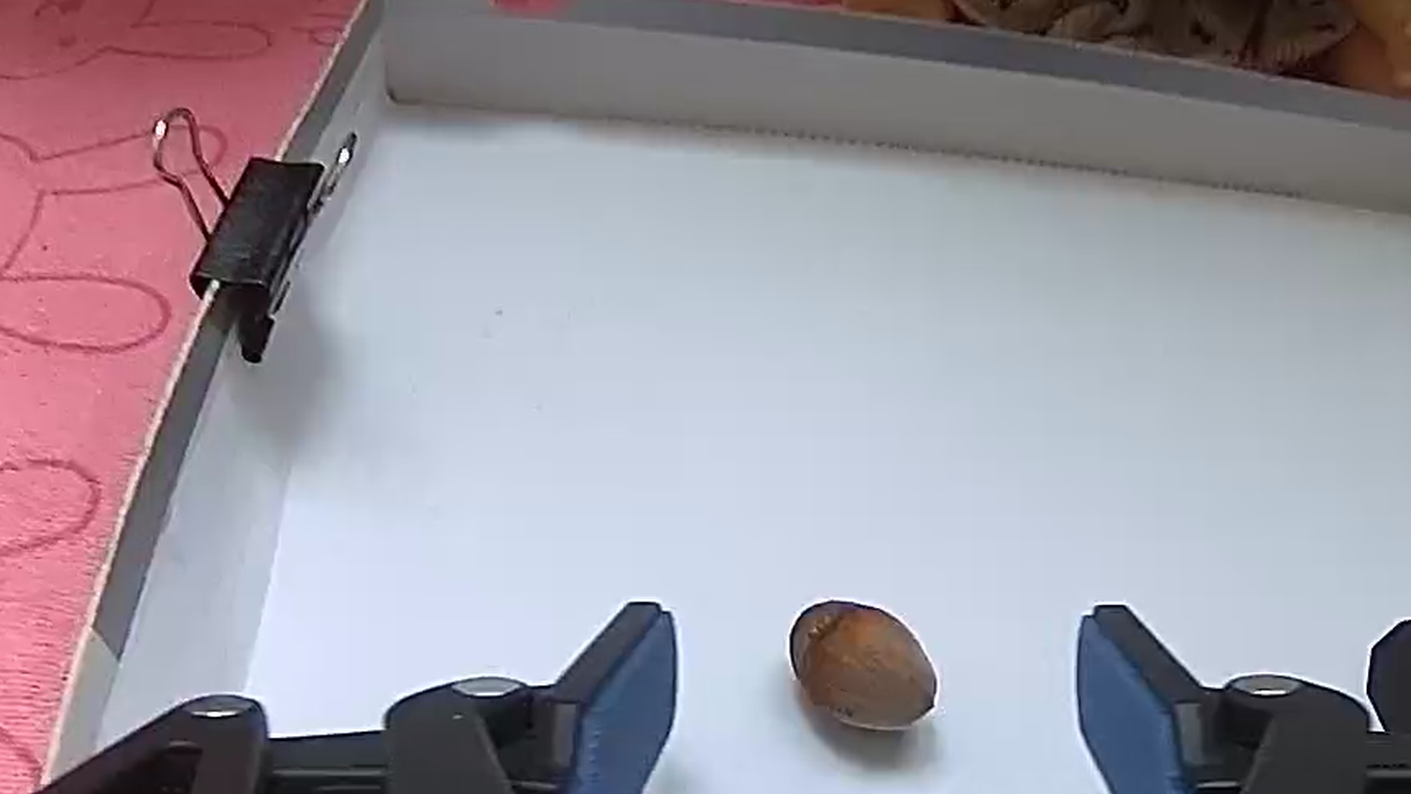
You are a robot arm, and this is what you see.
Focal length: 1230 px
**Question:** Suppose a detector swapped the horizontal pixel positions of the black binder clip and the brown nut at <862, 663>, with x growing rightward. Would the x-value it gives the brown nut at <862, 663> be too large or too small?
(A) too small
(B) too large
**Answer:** (A)

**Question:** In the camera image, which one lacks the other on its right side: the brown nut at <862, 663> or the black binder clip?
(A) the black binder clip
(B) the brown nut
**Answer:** (B)

